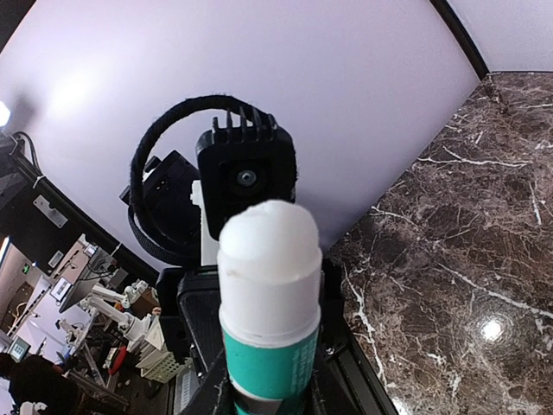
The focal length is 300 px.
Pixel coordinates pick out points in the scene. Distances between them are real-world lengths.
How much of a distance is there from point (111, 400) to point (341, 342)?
3182mm

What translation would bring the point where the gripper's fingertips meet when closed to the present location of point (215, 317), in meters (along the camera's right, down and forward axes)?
(-0.023, -0.004, 0.028)

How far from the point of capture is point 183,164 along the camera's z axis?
208 mm

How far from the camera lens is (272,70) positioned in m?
0.572

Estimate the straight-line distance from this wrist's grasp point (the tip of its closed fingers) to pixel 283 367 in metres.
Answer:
0.039

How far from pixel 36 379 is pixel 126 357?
3.026ft

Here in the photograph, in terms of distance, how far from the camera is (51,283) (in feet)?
10.395

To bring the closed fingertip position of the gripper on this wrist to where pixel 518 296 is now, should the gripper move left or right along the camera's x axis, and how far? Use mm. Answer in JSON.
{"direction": "right", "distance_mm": 314}

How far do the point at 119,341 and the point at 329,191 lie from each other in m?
3.256

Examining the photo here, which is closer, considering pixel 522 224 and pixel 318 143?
pixel 522 224

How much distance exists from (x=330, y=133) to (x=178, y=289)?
22.20 inches

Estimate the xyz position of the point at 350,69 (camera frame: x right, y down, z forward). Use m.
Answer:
(0.182, -0.308, 0.594)

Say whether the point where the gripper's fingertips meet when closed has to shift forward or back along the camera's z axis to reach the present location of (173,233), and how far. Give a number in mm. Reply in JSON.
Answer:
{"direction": "forward", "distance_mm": 111}

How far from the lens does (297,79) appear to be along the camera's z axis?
1.920ft

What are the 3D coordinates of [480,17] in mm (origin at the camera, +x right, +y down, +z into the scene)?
(524, -469, 495)

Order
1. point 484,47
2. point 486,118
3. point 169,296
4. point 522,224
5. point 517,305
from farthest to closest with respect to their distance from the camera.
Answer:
point 484,47
point 486,118
point 522,224
point 517,305
point 169,296

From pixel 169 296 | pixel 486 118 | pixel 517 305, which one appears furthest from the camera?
pixel 486 118

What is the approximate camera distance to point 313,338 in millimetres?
60

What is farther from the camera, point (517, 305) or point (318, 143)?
point (318, 143)

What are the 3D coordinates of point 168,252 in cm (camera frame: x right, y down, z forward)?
(-6.1, 2.7, 17.3)

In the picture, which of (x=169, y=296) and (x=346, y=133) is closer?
(x=169, y=296)

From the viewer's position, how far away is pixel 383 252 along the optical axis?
0.528m

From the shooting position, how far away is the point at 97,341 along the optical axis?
9.616 ft

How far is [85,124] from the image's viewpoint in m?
0.542

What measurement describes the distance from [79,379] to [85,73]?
3056 millimetres

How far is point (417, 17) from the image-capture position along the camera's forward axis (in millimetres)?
576

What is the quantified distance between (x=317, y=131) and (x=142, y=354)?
0.779m
